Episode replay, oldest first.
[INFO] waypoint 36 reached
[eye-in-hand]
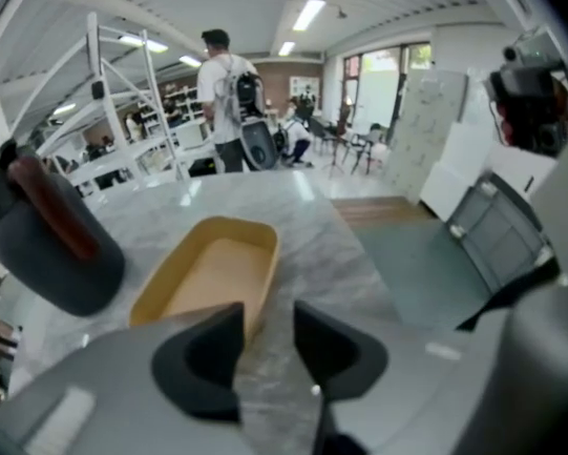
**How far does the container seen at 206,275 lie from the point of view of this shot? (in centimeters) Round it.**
roughly 18 centimetres

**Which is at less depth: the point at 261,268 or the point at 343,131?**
the point at 261,268

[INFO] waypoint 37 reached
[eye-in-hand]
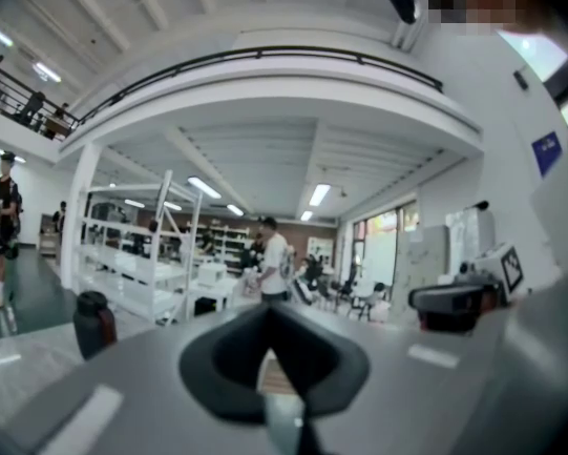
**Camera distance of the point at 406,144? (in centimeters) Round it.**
roughly 176 centimetres

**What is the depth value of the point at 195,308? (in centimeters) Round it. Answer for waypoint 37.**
roughly 190 centimetres

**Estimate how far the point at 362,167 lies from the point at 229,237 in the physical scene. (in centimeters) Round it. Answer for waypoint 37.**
roughly 424 centimetres

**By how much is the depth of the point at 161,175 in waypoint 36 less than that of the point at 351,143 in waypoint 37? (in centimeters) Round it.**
73 centimetres

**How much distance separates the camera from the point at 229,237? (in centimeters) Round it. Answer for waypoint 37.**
roughly 501 centimetres

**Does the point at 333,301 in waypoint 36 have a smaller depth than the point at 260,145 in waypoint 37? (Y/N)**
Y

